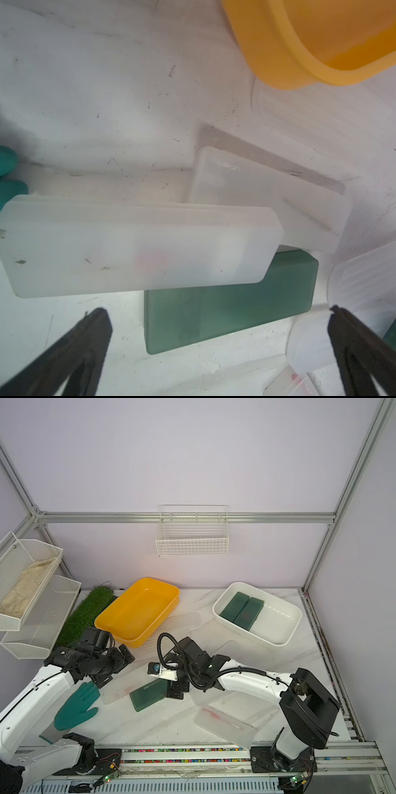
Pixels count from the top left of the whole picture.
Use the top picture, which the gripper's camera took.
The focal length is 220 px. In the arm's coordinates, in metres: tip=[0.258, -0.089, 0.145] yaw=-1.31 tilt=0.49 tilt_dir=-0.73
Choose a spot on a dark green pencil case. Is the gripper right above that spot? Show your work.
Dark green pencil case: pixel (230, 298)
Going straight down, the gripper lands at: (179, 244)
Error right in the image ≈ 0.055 m
Error up in the image ≈ -0.076 m
Image right, in the arm's axes = (cos(yaw), sin(yaw)) = (cos(-1.31), sin(-1.31)) = (0.258, -0.966)
Image up, in the arm's axes = (-sin(yaw), cos(yaw)) = (0.966, 0.258)
Move = error right × image right + error up × image up = 0.055 × (0.258, -0.966) + (-0.076) × (0.966, 0.258) = (-0.059, -0.073) m
Target = tip + move = (0.258, -0.089) + (-0.059, -0.073) = (0.199, -0.162) m
Length of the move = √((-0.059)² + (-0.073)²) = 0.094 m
Lined up (within 0.02 m)? 0.094 ≥ 0.02, so no
